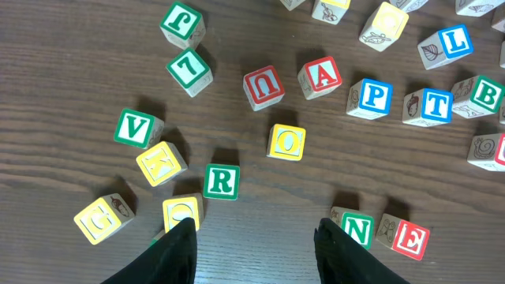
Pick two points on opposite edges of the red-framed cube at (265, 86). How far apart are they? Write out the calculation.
Real size ≈ 3.4 cm
Opposite edges: (246, 95), (279, 80)
Size in the image = √((279 − 246)² + (95 − 80)²) = 36 px
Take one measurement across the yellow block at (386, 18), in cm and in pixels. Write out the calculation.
Real size ≈ 2.9 cm
Opposite edges: (377, 13), (403, 27)
Size in the image = √((403 − 377)² + (27 − 13)²) = 30 px
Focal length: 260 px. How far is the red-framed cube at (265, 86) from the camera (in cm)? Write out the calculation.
Distance from the camera = focal length × real size / size in the image = 260 × 3.4 / 36 = 24.6 cm
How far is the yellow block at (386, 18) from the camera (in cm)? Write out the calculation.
Distance from the camera = focal length × real size / size in the image = 260 × 2.9 / 30 = 25.1 cm
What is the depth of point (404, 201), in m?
0.266
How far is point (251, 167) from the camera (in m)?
0.259
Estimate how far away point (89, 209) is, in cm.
21.8
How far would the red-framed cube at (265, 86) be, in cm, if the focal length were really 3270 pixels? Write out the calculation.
Distance from the camera = focal length × real size / size in the image = 3270 × 3.4 / 36 = 308.8 cm
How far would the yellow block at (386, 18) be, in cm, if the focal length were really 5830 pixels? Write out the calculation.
Distance from the camera = focal length × real size / size in the image = 5830 × 2.9 / 30 = 563.6 cm
